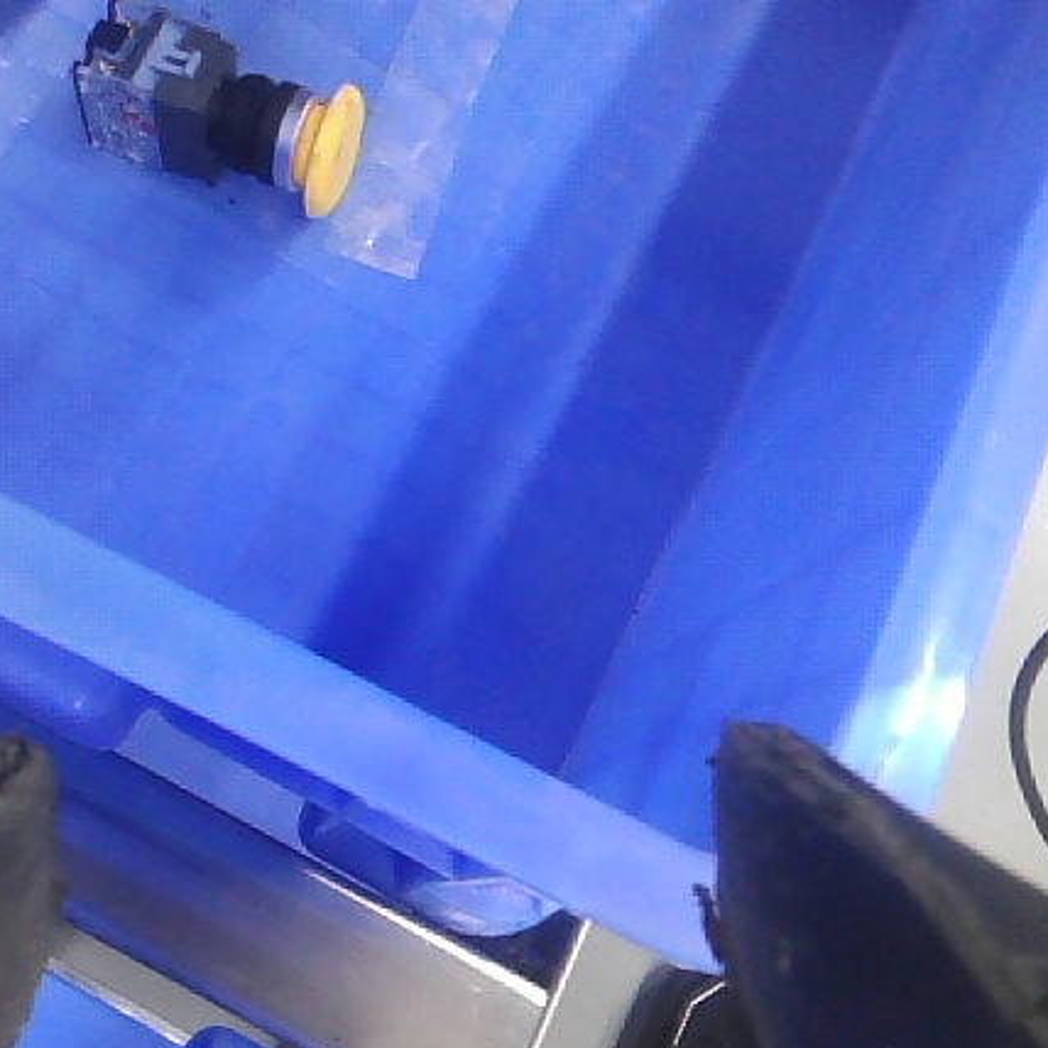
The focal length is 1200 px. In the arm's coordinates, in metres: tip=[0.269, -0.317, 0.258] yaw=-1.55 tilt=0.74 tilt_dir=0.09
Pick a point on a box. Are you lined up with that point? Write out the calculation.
Box: pixel (319, 711)
Spot straight below the gripper: (386, 960)
Error right in the picture ≈ -0.007 m
Error up in the picture ≈ 0.027 m
Picture right, in the arm's axes = (cos(yaw), sin(yaw)) = (cos(-1.55), sin(-1.55)) = (0.021, -1.000)
Picture up, in the arm's axes = (-sin(yaw), cos(yaw)) = (1.000, 0.021)
Move = error right × picture right + error up × picture up = -0.007 × (0.021, -1.000) + 0.027 × (1.000, 0.021) = (0.027, 0.008) m
Goal = tip + move = (0.269, -0.317) + (0.027, 0.008) = (0.296, -0.309) m
Length of the move = √(0.027² + 0.008²) = 0.028 m
Lined up (within 0.02 m)? 0.028 ≥ 0.02, so no
